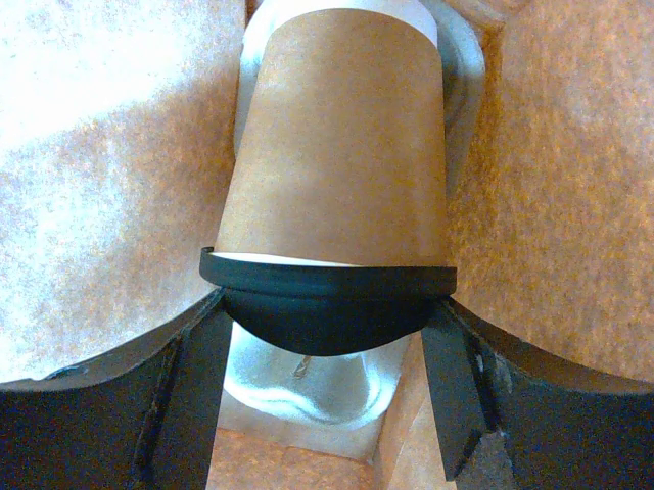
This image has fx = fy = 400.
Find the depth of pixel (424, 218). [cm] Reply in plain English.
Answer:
The range from the camera to pixel (424, 218) is 13.3 centimeters.
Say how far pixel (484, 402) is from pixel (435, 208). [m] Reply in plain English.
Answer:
Measured point to point, pixel (484, 402) and pixel (435, 208) are 0.071 meters apart.
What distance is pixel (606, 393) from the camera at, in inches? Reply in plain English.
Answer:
The camera is separated from pixel (606, 393) by 1.9 inches.
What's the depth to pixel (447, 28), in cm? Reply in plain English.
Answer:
The distance between the lens and pixel (447, 28) is 17.4 centimeters.
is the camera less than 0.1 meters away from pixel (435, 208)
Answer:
no
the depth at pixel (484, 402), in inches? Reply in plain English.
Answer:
From where the picture was taken, pixel (484, 402) is about 3.4 inches away.
